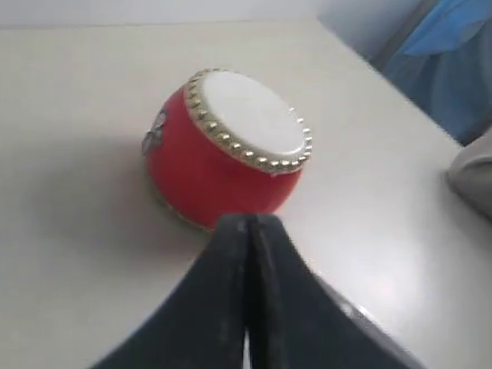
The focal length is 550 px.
Prompt: Is the red drum @ (229, 156)'s width under 0.25 m? Return a boolean.
Response: true

Prompt: Compare the depth of the red drum @ (229, 156) and the blue cover @ (483, 12). Which is farther? Answer in a sentence.
Response: My answer is the blue cover.

